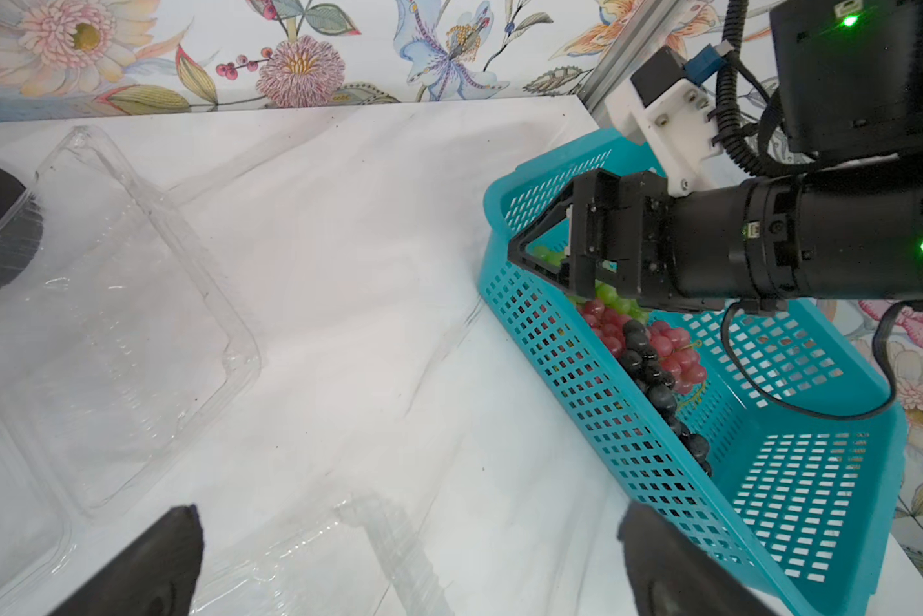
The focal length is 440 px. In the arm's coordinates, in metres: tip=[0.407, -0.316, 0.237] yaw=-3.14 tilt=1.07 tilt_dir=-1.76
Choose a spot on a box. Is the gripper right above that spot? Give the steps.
Box: at (309, 593)
Spot straight below the gripper: (297, 567)
Gap right in the image ~ 0.010 m
Gap up in the image ~ -0.012 m
Image right, in the arm's axes = (cos(yaw), sin(yaw)) = (cos(-3.14), sin(-3.14)) = (-1.000, -0.002)
Image up, in the arm's axes = (-sin(yaw), cos(yaw)) = (0.002, -1.000)
Move = gap right * image right + gap up * image up = 0.010 * (-1.000, -0.002) + (-0.012) * (0.002, -1.000) = (-0.010, 0.012) m
New position = tip + move = (0.407, -0.316) + (-0.010, 0.012) = (0.397, -0.304) m
Distance to move = sqrt((-0.010)**2 + 0.012**2) = 0.016 m
Lined up (within 0.02 m)? 0.016 < 0.02, so yes
